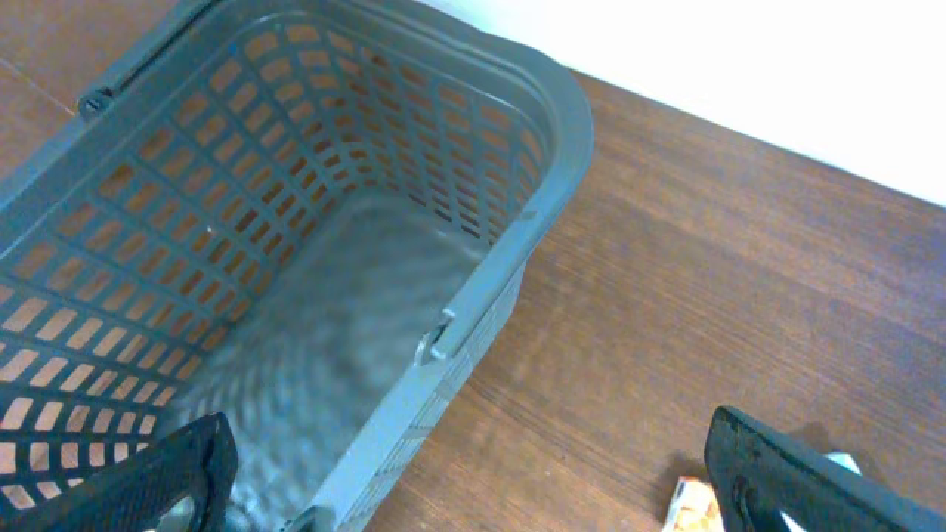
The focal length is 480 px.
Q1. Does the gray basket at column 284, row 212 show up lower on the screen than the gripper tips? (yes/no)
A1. no

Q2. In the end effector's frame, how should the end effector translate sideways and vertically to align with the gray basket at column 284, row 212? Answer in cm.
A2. left by 19.3 cm and down by 9.1 cm

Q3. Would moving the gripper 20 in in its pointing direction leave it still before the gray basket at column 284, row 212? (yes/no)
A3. no

